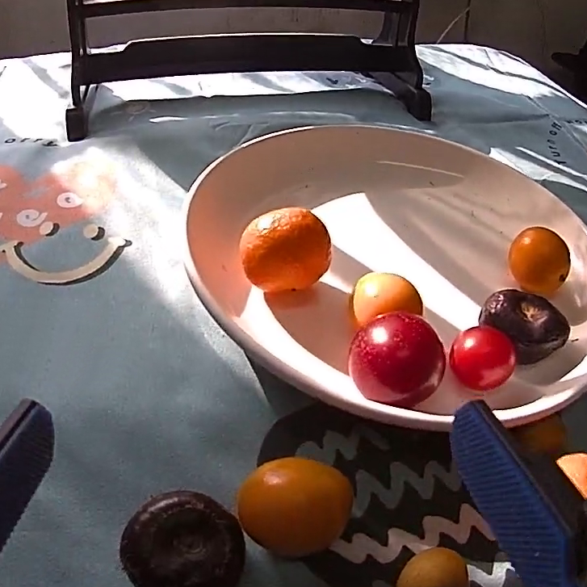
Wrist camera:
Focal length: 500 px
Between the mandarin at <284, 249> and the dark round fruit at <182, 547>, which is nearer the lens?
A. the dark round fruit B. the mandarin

A

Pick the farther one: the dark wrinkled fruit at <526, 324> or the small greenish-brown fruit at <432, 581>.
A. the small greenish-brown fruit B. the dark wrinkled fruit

B

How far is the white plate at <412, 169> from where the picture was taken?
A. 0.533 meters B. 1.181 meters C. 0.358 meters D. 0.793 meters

C

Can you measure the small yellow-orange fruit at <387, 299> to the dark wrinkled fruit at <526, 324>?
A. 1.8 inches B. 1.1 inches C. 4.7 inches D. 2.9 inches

D

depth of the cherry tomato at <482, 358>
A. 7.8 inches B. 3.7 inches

A

